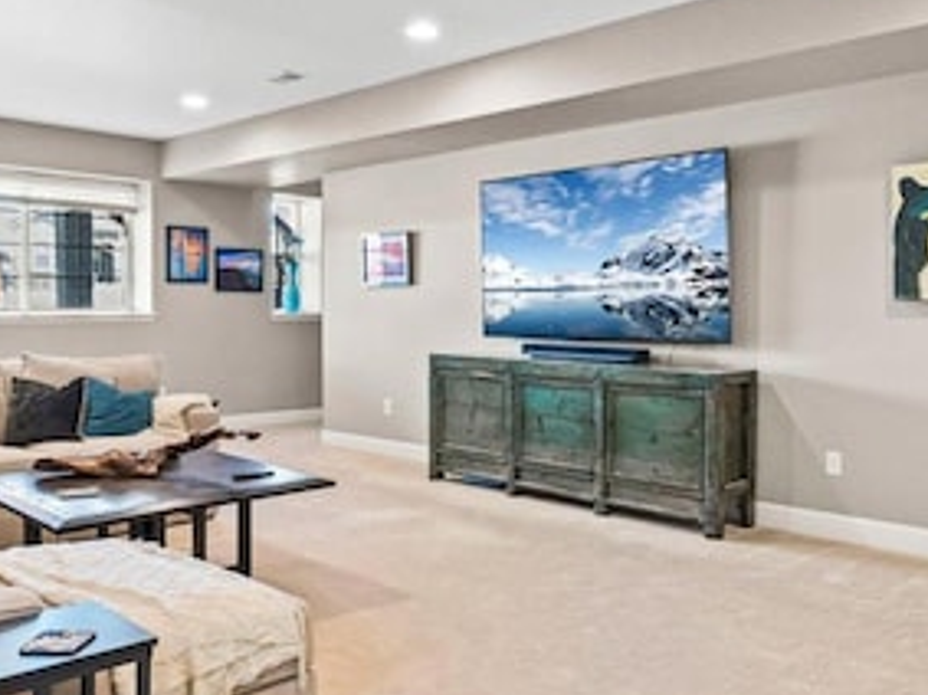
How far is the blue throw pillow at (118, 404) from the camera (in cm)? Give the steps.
Edges: (81, 408), (155, 408)
Actual size across the line of sight ~ 37.2 cm
Size in pixels = 155 - 81 = 74 px
Focal length ~ 970 px
Distance = focal length * actual size / size in pixels = 970 * 37.2 / 74 = 487.6 cm
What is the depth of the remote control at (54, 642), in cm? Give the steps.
Edges: (20, 644), (96, 639)
Actual size across the line of sight ~ 12.3 cm
Size in pixels = sqrt((96 - 20)**2 + (644 - 639)**2) = 76 px
Distance = focal length * actual size / size in pixels = 970 * 12.3 / 76 = 157.0 cm
